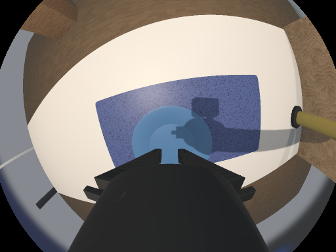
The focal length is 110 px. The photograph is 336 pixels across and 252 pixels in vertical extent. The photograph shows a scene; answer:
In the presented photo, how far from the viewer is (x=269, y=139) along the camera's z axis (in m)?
0.257

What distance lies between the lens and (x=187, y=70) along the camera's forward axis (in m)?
0.231

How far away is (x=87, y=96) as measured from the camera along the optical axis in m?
0.257

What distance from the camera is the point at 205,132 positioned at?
250mm

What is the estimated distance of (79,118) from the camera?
0.275m

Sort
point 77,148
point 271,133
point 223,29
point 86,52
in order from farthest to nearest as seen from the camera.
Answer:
point 86,52, point 77,148, point 271,133, point 223,29

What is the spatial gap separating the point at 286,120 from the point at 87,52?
6.266 feet

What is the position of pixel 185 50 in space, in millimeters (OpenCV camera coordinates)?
(41, -179, 218)

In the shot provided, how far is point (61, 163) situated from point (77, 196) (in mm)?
239

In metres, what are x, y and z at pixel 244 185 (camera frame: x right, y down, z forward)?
(0.291, 0.226, 0.306)

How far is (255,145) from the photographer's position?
264 millimetres

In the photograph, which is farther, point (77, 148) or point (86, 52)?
point (86, 52)

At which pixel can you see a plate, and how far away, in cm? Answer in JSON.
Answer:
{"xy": [172, 133], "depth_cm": 26.5}

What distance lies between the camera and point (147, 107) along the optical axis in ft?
0.840

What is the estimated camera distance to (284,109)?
0.746ft

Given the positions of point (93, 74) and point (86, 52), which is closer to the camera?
point (93, 74)

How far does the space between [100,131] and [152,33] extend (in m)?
0.305

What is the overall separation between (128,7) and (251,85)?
1.716m
